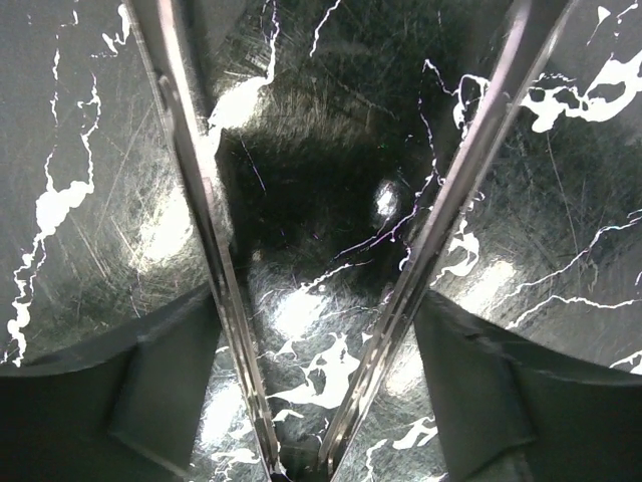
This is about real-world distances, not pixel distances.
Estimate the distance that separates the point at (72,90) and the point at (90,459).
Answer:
114 mm.
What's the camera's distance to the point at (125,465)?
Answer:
78 mm.
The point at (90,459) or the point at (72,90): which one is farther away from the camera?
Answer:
The point at (72,90).
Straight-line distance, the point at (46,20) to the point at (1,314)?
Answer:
115 mm.
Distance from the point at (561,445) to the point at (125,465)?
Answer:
80 mm.
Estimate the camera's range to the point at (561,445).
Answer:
61 mm.
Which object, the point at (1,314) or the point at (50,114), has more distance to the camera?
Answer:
The point at (1,314).
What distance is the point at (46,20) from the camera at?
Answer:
119 mm.
